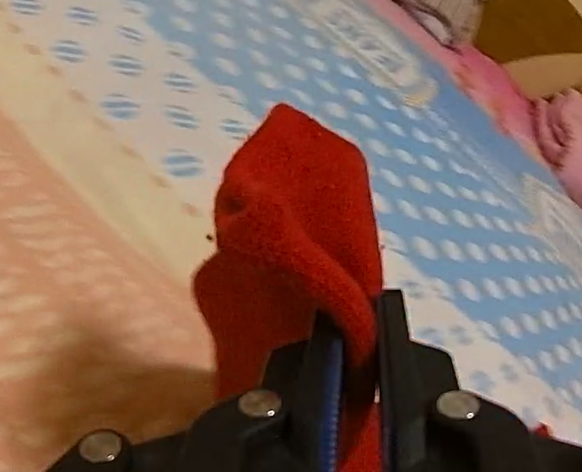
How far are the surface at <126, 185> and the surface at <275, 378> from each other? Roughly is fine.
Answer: ~26 cm.
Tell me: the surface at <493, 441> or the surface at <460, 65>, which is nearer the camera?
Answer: The surface at <493, 441>.
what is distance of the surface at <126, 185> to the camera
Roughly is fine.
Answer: ~33 cm.
